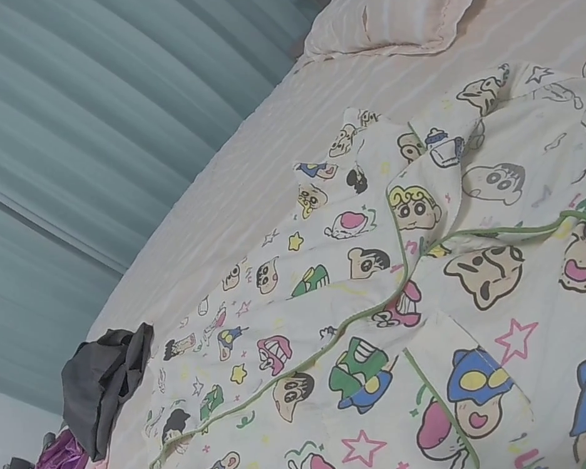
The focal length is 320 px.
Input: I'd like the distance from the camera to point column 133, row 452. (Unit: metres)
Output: Approximately 0.387 metres
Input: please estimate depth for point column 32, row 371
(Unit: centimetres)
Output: Approximately 180.8 centimetres
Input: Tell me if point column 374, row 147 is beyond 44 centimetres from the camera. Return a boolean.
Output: False
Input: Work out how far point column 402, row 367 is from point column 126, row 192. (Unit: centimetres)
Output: Approximately 167.2 centimetres
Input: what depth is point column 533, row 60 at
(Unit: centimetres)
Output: Approximately 28.1 centimetres
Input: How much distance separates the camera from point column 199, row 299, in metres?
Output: Approximately 0.500 metres
